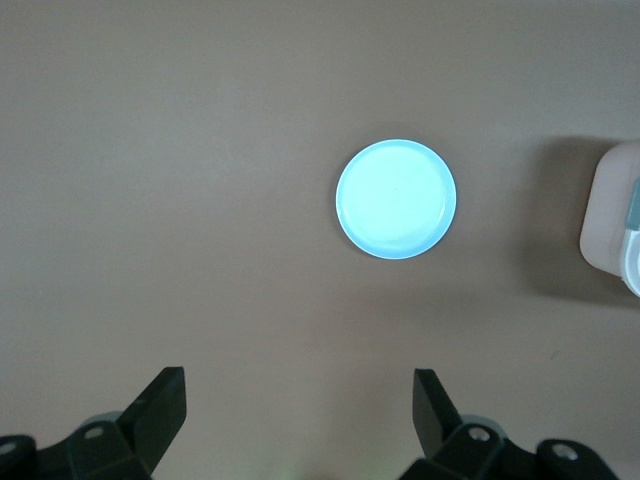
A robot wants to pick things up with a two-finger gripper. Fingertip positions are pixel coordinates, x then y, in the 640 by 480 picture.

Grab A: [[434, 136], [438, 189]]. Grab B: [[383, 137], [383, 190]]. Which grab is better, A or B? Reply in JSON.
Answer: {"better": "B", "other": "finger_hits_object"}

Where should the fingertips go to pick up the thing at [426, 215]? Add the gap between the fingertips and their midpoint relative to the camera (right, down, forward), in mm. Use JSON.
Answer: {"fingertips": [[396, 189], [407, 134]], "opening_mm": 86, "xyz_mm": [124, -130, 613]}

